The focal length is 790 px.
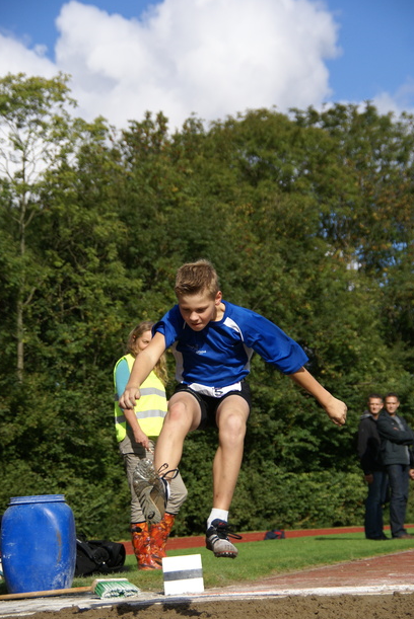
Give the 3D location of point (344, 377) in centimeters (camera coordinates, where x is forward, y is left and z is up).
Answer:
(2410, -419, -207)

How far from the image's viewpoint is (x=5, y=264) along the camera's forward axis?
1789 cm

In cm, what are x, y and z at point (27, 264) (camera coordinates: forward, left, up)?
(1886, 428, 107)

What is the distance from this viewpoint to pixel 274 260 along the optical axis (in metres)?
24.8

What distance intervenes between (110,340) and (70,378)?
136 cm

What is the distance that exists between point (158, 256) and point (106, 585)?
17.5 m

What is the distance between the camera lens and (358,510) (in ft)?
73.3

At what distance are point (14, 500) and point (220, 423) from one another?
2469mm

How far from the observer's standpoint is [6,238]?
1850 cm

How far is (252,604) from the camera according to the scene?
507 centimetres

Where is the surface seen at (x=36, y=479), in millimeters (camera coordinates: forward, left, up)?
(15710, 3396, -3385)

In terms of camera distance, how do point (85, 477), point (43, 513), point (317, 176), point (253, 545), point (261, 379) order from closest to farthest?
point (43, 513)
point (253, 545)
point (85, 477)
point (261, 379)
point (317, 176)

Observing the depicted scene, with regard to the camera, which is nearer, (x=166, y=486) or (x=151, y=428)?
(x=166, y=486)

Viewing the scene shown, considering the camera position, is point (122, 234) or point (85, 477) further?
point (122, 234)

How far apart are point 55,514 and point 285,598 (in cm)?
234

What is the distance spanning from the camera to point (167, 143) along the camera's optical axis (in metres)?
29.6

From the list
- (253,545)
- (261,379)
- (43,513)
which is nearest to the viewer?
(43,513)

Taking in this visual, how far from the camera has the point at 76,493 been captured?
1607 centimetres

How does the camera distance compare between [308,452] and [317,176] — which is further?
[317,176]

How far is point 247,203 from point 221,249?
281 inches

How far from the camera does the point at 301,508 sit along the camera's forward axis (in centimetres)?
2127

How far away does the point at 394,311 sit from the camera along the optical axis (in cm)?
3449

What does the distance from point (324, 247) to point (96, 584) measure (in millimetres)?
25686
